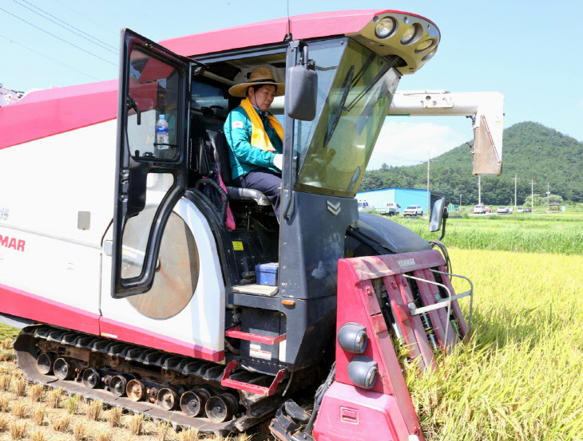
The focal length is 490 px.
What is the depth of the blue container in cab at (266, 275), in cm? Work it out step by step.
Edge pixels: (255, 267), (278, 267)
Physical size ≈ 16.5 cm
Size in the image = 278 − 255 = 23 px
Distance from the camera = focal length × physical size / size in the image = 490 × 16.5 / 23 = 351.5 cm
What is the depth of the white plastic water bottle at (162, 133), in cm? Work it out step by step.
Edge pixels: (161, 113), (161, 149)
Physical size ≈ 24.8 cm
Size in the image = 149 − 113 = 36 px
Distance from the camera = focal length × physical size / size in the image = 490 × 24.8 / 36 = 337.6 cm
